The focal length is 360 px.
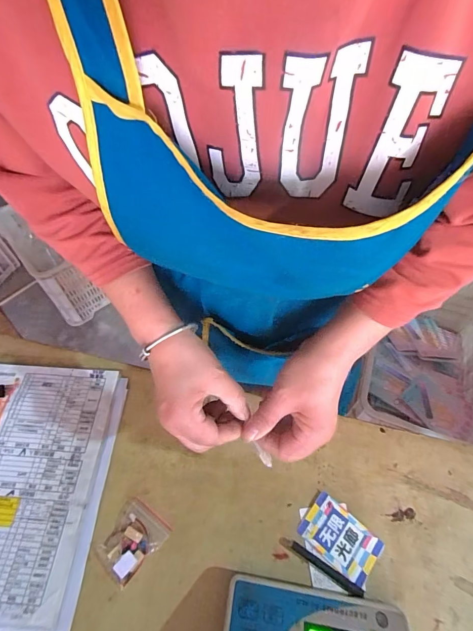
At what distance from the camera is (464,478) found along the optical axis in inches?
18.50

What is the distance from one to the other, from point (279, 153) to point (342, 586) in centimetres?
46.0

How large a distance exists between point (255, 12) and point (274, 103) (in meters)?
0.03

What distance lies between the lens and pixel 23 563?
1.360ft

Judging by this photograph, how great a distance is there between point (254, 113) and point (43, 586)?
0.52 metres

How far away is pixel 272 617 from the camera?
14.16 inches

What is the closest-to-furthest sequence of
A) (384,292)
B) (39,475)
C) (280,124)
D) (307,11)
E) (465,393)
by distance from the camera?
(307,11), (280,124), (384,292), (39,475), (465,393)

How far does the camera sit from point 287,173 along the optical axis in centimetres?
18.6

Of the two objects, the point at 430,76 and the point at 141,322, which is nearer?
the point at 430,76

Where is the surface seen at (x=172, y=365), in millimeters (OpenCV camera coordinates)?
(-58, 45, 321)

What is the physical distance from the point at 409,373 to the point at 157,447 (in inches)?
39.56

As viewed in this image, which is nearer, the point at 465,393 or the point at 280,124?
the point at 280,124

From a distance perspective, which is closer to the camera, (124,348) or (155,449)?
(155,449)

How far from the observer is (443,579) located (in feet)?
1.34

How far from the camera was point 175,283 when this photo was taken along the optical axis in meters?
0.38

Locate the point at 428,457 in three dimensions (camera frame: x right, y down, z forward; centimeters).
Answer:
(26.4, 19.4, 48.6)

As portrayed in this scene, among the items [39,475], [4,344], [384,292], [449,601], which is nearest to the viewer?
[384,292]

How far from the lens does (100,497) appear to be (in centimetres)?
45.3

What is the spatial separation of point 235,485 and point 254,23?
0.47 metres

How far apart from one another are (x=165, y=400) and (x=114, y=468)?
22.4cm

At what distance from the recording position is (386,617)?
36.7 centimetres

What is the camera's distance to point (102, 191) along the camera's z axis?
0.21 m

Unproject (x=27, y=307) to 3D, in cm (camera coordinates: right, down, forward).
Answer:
(-90.4, -3.4, 154.1)
